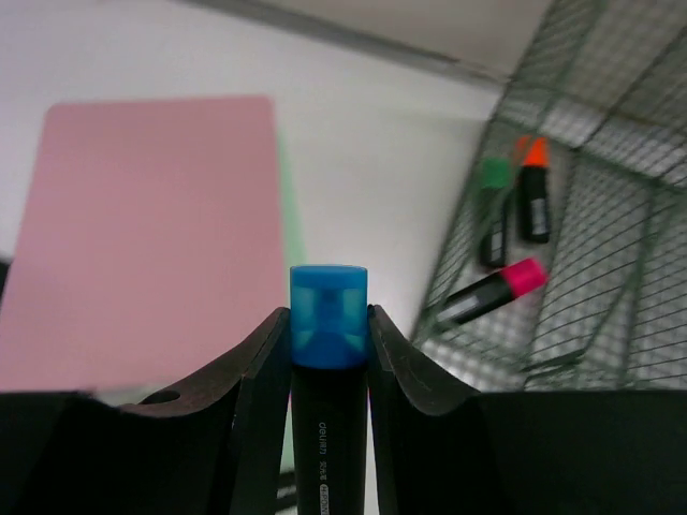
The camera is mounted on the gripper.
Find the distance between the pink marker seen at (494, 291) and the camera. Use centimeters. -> 34.3
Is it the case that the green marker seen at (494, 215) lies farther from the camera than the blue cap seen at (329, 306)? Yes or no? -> yes
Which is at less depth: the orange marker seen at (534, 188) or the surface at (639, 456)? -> surface at (639, 456)
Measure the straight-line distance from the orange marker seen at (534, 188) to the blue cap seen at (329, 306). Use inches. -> 12.5
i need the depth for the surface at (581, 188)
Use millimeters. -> 410
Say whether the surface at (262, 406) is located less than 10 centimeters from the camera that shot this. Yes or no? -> yes
